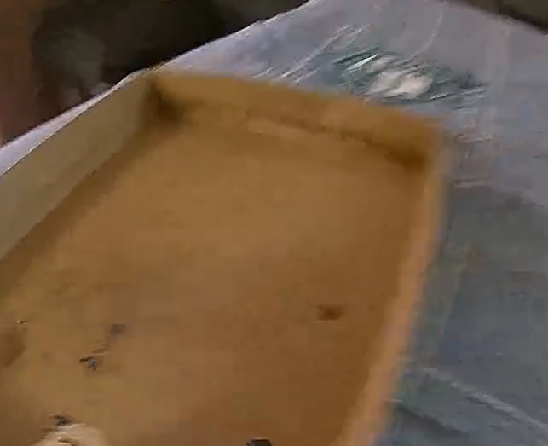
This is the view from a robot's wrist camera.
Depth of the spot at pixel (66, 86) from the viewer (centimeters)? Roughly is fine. 139
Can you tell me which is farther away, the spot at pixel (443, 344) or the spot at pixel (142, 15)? spot at pixel (142, 15)
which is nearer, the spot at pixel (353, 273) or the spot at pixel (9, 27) spot at pixel (353, 273)
